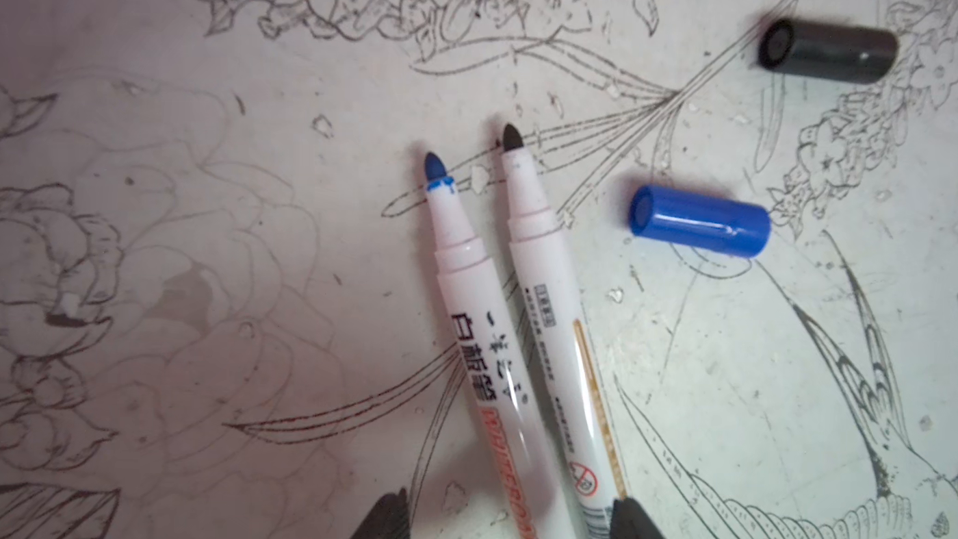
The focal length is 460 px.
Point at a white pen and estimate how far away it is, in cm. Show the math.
Location: (467, 272)
Opposite edges: (480, 423), (537, 405)
Span in pixels = sqrt((537 - 480)^2 + (423 - 405)^2) = 60 px
Real span: about 1.4 cm
Distance = focal length * real span / span in pixels = 460 * 1.4 / 60 = 10.7 cm
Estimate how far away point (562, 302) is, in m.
0.106
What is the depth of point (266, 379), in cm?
10.4
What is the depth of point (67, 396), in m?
0.095
